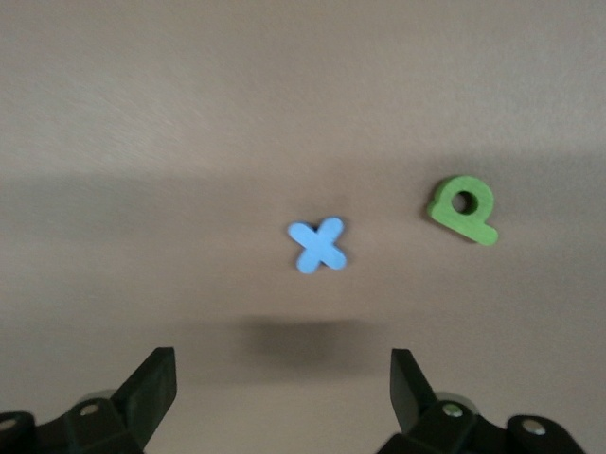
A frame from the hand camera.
Operator: The small green letter at (468, 222), left or right of the fingertips, and how much? Measure in centimeters. Number only. Use signs: + is right.
Robot: 8.1
Operator: As seen by the hand camera, should the hand move up or down to line up on the blue cross-shaped letter at (318, 243)?
Robot: up
Operator: How far forward is the blue cross-shaped letter at (318, 243), measured from the fingertips along where the gripper points? Measure in centimeters. Number only.
Robot: 0.7
Operator: how much to nudge the hand left or right for the blue cross-shaped letter at (318, 243)
Measure in centimeters. Number only. Use signs: + is right.
Robot: 1.6
